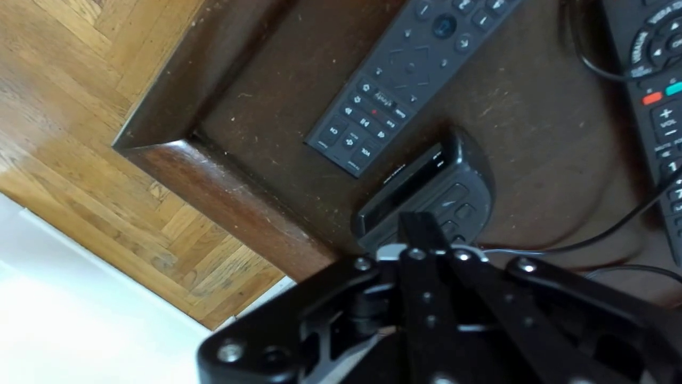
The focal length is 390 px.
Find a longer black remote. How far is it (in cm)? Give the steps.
Location: (439, 30)
Endpoints: (379, 40), (436, 92)
Span in pixels = sqrt((436 - 379)^2 + (92 - 40)^2) = 77 px
Actual span: about 4.4 cm
Distance = focal length * actual span / span in pixels = 390 * 4.4 / 77 = 22.3 cm
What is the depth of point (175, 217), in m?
1.22
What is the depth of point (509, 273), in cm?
11.8
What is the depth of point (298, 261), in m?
0.30
